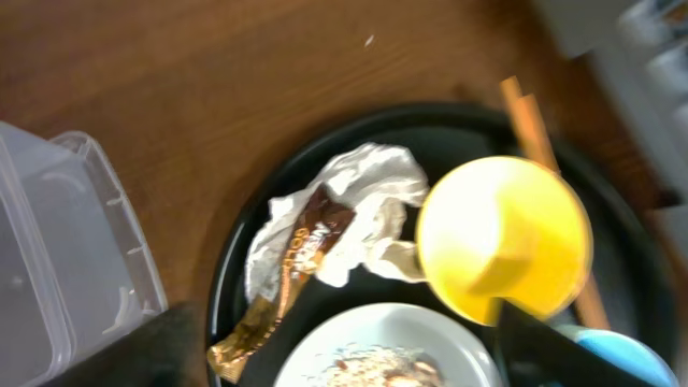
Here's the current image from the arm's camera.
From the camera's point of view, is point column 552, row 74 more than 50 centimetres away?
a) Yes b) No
b
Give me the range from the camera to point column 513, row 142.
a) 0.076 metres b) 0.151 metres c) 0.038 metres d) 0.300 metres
d
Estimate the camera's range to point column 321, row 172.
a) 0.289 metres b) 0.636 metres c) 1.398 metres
a
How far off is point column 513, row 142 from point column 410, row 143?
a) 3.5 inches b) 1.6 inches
a
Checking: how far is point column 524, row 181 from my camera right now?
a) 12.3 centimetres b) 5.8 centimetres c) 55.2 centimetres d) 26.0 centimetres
d
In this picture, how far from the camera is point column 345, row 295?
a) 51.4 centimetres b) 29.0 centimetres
b
